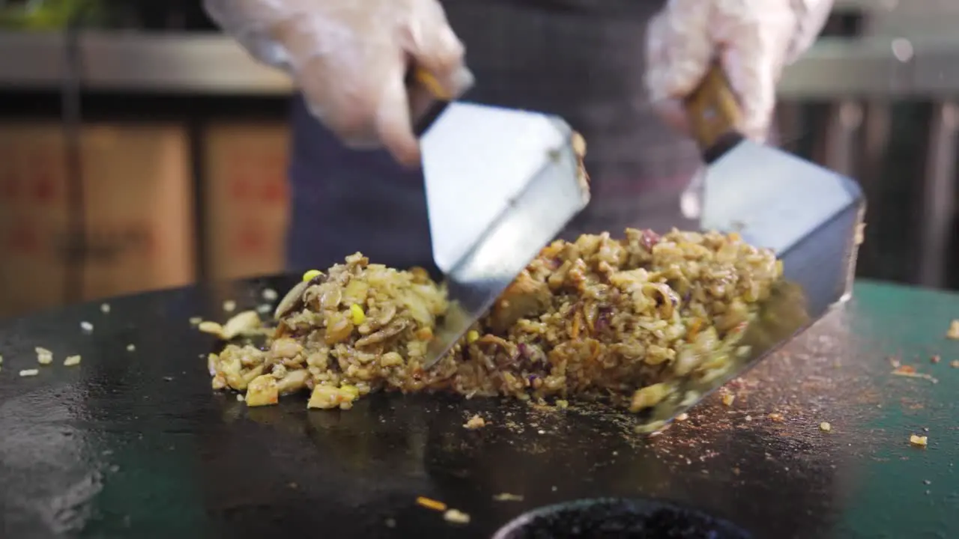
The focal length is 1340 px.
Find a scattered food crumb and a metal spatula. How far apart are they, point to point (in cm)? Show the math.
Scattered food crumb: pixel (233, 326), depth ≈ 70.0 cm
Metal spatula: pixel (773, 224), depth ≈ 69.4 cm
Offset across the image ≈ 28.6 cm
Depth offset = 70.0 - 69.4 = 0.6 cm
Distance = √(offset across the image² + depth offset²) = √(28.6² + 0.6²) = 28.6 cm
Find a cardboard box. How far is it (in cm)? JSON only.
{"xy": [246, 198], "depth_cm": 135.8}
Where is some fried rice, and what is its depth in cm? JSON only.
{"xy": [527, 329], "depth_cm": 64.7}
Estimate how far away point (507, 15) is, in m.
0.927
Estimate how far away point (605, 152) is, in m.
0.957
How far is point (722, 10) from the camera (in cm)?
77.5
